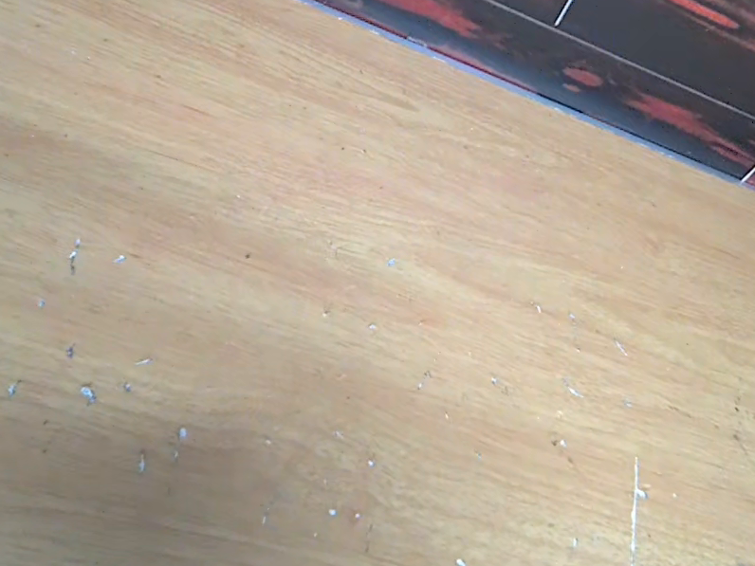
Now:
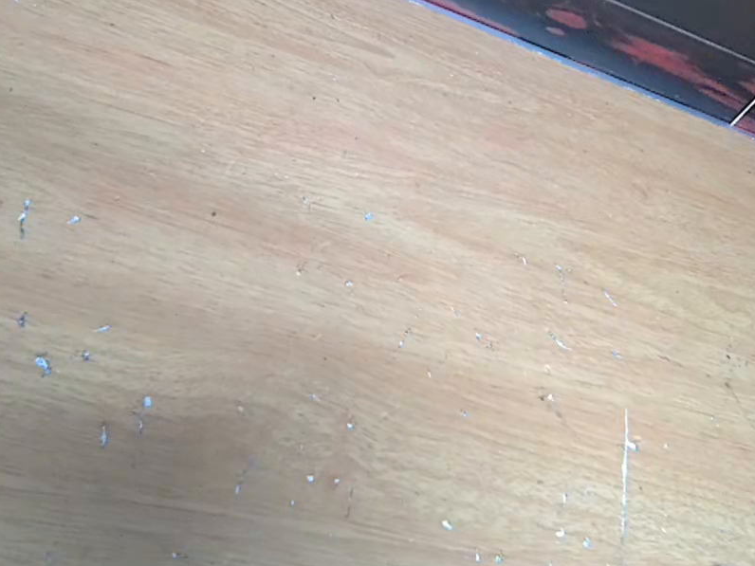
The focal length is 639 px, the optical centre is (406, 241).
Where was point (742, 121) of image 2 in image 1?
[752, 178]
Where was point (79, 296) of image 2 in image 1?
[122, 330]
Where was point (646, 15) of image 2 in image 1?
[659, 76]
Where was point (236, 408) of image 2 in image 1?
[264, 442]
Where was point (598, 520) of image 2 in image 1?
[608, 565]
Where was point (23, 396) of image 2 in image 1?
[69, 423]
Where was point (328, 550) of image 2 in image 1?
out of view
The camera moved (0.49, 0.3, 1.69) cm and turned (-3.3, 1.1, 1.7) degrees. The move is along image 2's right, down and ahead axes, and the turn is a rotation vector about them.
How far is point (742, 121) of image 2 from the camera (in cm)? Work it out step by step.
In image 1: (752, 178)
Lens distortion: small, but non-square pixels can throw off triangulation
Estimated depth ≈ 54.3 cm
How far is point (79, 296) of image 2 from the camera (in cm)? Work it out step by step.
In image 1: (122, 330)
Lens distortion: small
Corrected for the turn = (122, 330) rotated by (3.3, -1.1, -1.7) degrees = (111, 302)
Shift in x = 111 − 79 = 32 px
Pixels from centre = 111 − 406 = -295 px
Depth = (focal length × move right − pixels from centre × move ahead) / shift = (639 × 0.49 − (-295) × 1.69) / 32 = (313.11 − (-498.55)) / 32 = 811.66 / 32 = 25.4 cm
